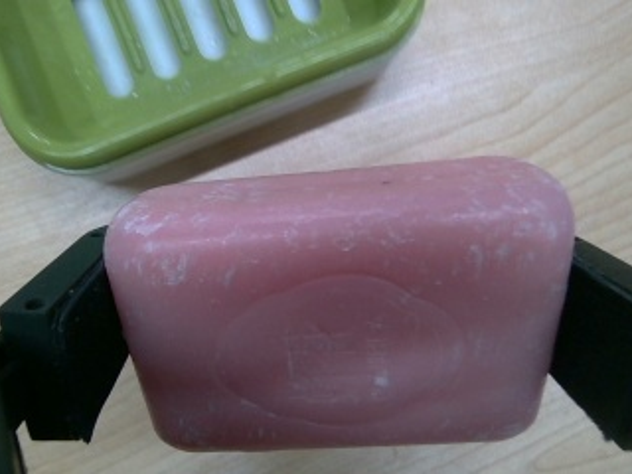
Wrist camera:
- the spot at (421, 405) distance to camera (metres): 0.080
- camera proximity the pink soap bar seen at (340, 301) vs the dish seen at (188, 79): pink soap bar
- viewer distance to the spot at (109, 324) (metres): 0.076
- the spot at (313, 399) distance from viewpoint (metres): 0.078
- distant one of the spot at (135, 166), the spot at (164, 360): spot at (135, 166)
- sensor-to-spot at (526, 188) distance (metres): 0.070
